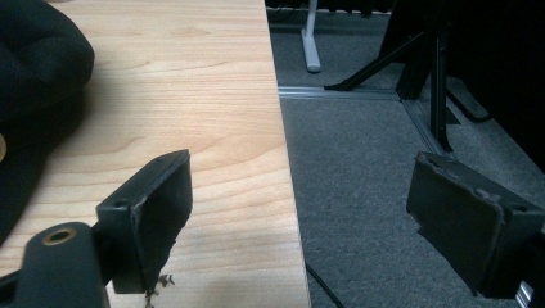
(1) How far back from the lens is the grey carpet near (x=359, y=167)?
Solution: 948 millimeters
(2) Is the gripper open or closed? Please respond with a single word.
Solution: Open
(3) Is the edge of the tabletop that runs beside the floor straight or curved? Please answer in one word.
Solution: Straight
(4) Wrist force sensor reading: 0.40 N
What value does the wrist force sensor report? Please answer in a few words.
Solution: 0.40 N
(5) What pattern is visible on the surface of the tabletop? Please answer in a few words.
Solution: Light wood grain
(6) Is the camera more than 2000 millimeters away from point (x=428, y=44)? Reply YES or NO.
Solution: NO
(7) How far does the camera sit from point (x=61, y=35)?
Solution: 173 millimeters
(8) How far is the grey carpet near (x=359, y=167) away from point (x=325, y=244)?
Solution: 322 millimeters
